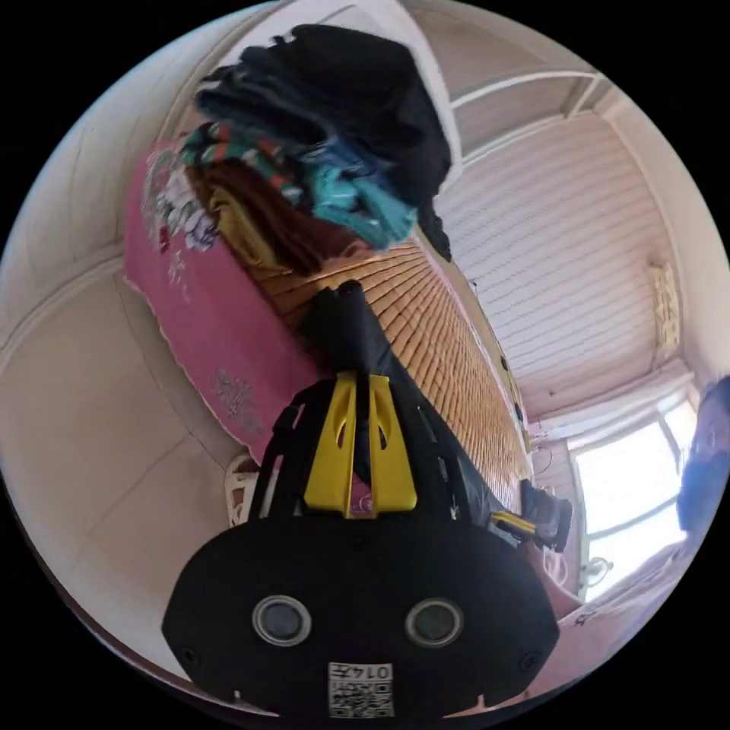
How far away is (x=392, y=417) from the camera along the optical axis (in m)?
0.091

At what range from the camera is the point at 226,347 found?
0.770 ft

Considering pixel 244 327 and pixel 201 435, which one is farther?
pixel 201 435

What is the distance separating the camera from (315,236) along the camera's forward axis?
198 millimetres

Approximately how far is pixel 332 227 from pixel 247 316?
0.134 metres

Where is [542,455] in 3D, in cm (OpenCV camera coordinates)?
(188.0, 88.7, 176.4)

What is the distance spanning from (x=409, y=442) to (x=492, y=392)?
3.237 ft

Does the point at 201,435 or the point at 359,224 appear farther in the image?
the point at 201,435

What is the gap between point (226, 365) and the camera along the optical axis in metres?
0.255

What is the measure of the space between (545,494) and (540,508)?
8.8cm

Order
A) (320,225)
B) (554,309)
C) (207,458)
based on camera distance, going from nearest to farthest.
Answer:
(320,225)
(207,458)
(554,309)

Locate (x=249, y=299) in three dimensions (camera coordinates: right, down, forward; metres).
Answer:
(-0.133, -0.082, 0.211)

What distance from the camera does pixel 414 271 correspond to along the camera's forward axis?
0.631 metres

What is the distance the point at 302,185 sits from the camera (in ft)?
0.538

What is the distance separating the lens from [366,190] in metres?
0.182

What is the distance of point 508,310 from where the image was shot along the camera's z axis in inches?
69.90

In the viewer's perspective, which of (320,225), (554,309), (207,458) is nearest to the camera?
(320,225)

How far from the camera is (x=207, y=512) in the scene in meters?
0.428

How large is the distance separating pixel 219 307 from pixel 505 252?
7.147 ft

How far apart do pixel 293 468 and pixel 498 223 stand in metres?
2.243

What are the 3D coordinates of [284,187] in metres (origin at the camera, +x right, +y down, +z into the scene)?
(-0.088, -0.193, 0.163)

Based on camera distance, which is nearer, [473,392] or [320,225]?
[320,225]

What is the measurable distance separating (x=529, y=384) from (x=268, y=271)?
2712mm
